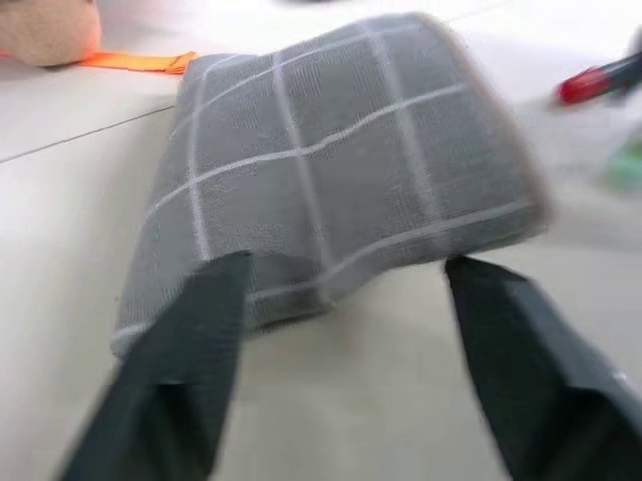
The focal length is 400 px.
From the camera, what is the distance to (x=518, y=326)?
6.9 centimetres

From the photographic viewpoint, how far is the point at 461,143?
9.6 cm

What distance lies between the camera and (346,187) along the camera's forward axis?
0.367 feet

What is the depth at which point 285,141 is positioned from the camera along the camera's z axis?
13.1cm

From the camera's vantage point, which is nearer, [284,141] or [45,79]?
[284,141]

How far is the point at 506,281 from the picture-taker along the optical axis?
0.077 metres

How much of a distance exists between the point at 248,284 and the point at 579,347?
6.8 centimetres

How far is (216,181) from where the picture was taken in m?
0.132

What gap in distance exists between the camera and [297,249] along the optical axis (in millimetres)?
115

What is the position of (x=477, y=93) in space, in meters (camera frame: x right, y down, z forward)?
(0.042, -0.039, 0.102)

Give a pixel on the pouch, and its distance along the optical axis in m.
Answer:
[331,170], 0.117 m

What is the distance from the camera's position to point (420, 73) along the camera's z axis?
11.3 cm

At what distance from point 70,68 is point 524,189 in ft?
1.021

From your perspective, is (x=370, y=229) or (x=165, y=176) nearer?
(x=370, y=229)

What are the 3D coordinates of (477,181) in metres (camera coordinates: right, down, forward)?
(0.037, -0.014, 0.091)

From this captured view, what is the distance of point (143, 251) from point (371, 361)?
84mm

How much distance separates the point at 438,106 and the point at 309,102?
0.047m

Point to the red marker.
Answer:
[596, 82]

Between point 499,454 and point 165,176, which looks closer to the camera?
point 499,454
